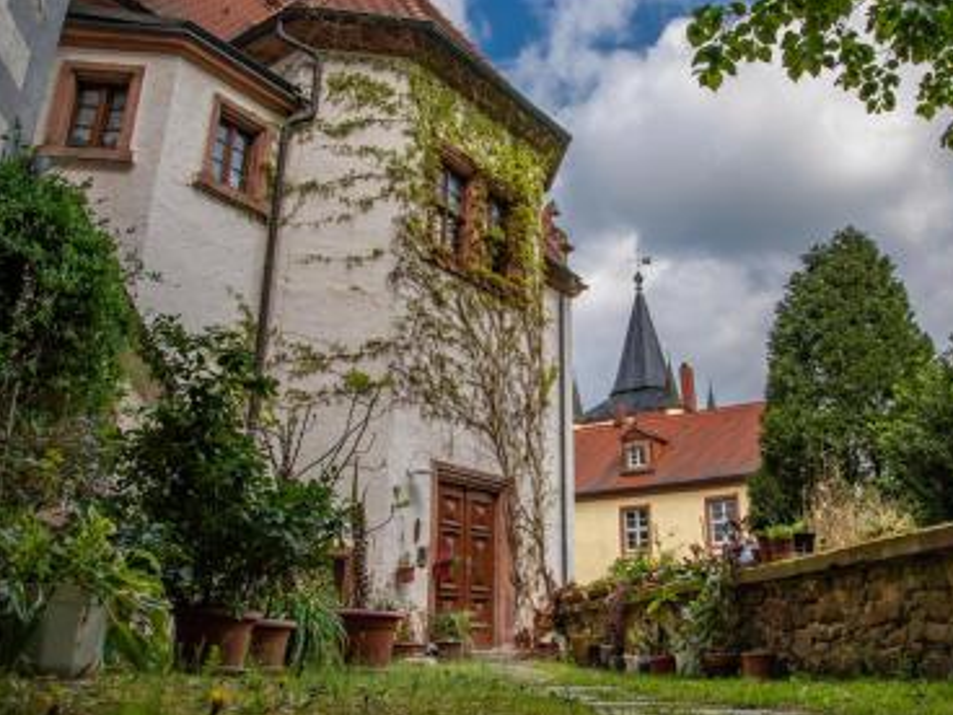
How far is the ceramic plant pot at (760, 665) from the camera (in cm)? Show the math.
Opposite edges: (740, 666), (779, 666)
True size ≈ 30.5 cm
Apparent size = 779 - 740 = 39 px
Focal length ≈ 870 px
Distance from the camera = focal length * true size / apparent size = 870 * 30.5 / 39 = 680.4 cm
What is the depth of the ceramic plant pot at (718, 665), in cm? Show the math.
Opposite edges: (701, 664), (740, 664)
True size ≈ 32.6 cm
Apparent size = 740 - 701 = 39 px
Distance from the camera = focal length * true size / apparent size = 870 * 32.6 / 39 = 727.2 cm
